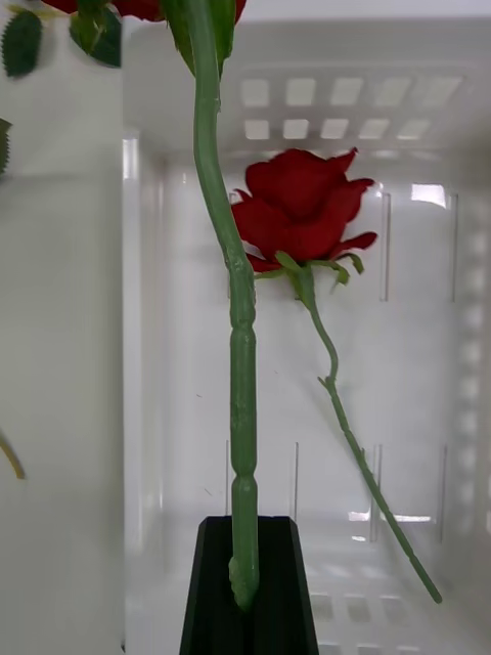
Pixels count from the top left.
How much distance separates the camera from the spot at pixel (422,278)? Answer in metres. Approx. 0.279 m.
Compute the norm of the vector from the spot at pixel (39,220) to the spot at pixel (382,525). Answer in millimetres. Approx. 341 mm.
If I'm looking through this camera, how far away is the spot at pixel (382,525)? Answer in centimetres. Approx. 29.0 cm.
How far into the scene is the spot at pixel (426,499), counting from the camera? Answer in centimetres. Approx. 28.8 cm.
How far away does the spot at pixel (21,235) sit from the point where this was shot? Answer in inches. Approx. 12.0 in.
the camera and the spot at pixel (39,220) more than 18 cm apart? Yes.
